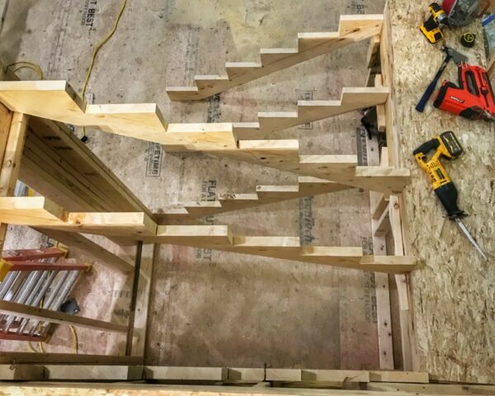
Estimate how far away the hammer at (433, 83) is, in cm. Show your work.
Opposite edges: (450, 46), (419, 112)
Actual size across the view ≈ 39.7 cm
Apparent size = √((450 − 419)² + (112 − 46)²) = 73 px
Focal length ≈ 420 px
Depth = focal length × actual size ÷ apparent size = 420 × 39.7 ÷ 73 = 228.4 cm
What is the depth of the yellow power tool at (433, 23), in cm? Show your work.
Opposite edges: (441, 5), (426, 39)
Actual size across the view ≈ 20.6 cm
Apparent size = √((441 − 426)² + (39 − 5)²) = 37 px
Depth = focal length × actual size ÷ apparent size = 420 × 20.6 ÷ 37 = 233.8 cm
